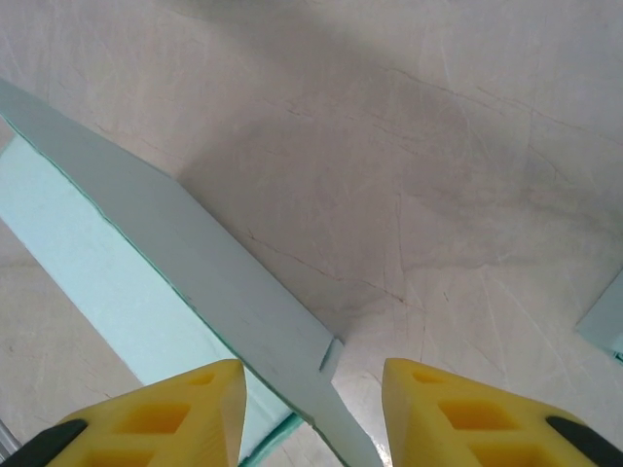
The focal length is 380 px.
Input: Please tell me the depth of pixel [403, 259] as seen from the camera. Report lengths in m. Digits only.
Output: 0.210
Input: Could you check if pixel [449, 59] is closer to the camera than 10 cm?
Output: no
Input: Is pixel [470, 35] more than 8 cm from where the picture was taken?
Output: yes
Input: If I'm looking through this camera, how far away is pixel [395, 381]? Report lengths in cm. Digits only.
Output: 7.9
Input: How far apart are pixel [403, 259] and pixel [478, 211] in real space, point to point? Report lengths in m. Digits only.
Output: 0.046
